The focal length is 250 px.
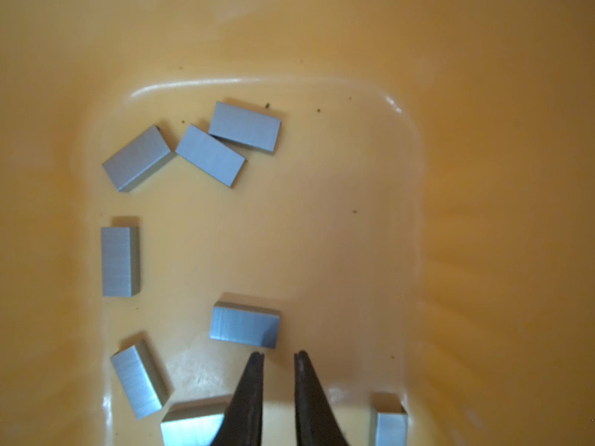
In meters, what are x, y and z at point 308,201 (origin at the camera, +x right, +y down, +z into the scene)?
(0.004, -0.008, 0.104)

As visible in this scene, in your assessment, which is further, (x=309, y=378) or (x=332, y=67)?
(x=332, y=67)

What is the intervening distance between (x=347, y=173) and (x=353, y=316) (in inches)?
2.19

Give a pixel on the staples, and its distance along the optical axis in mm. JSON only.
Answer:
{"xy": [245, 326], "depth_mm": 97}

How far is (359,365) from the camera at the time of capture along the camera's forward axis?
108 millimetres

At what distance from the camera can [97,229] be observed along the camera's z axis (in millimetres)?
97

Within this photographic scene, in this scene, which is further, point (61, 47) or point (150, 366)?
point (150, 366)

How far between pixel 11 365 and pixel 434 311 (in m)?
0.15

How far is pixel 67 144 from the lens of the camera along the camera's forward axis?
0.09m

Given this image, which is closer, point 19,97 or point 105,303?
point 19,97

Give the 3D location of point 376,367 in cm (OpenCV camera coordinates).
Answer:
(3.3, 5.7, 10.8)

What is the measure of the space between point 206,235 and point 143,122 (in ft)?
0.17

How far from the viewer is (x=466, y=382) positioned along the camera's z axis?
0.09m

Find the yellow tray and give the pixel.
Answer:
[501,231]

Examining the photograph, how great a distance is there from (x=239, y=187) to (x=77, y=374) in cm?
9.5

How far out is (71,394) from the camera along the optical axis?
0.297 feet

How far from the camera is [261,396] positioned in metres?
0.09

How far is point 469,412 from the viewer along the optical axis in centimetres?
9.2

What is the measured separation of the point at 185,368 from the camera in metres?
0.10
